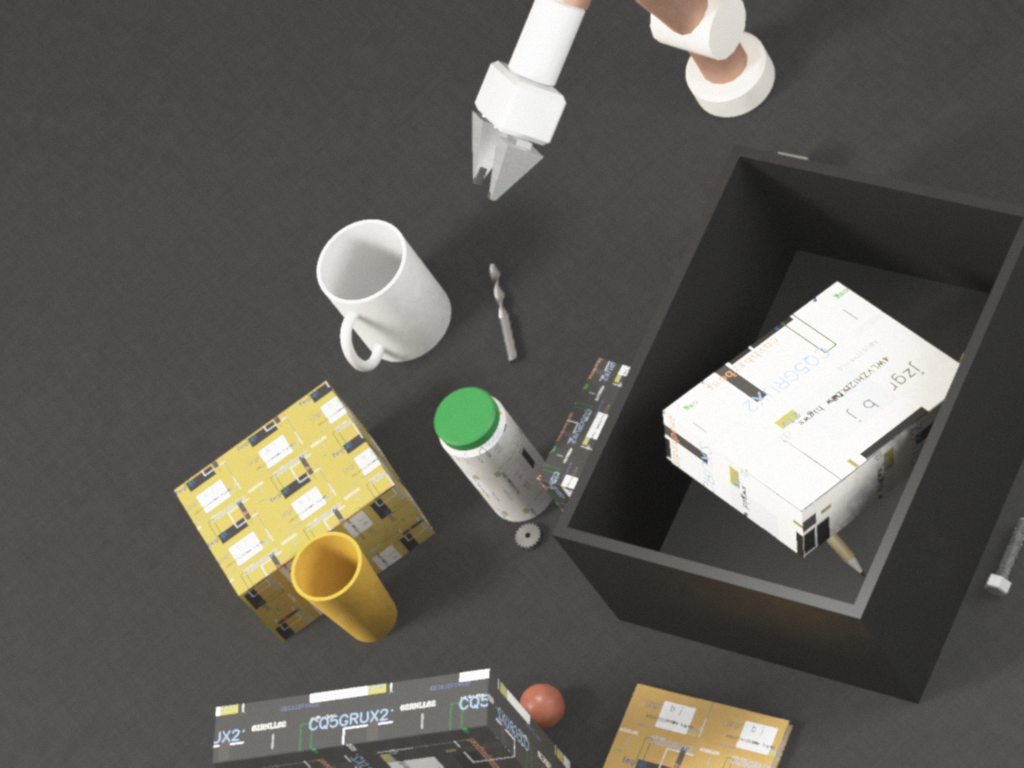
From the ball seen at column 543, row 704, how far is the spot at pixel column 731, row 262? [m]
approximately 0.43 m

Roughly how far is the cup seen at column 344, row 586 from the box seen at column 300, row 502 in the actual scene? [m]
approximately 0.09 m

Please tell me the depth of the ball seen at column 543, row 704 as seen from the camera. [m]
approximately 3.74 m

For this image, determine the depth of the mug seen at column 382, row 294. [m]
approximately 3.93 m

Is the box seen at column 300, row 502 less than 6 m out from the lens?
yes

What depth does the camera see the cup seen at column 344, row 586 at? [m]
approximately 3.88 m

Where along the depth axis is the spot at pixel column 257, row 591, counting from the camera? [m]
approximately 3.85 m

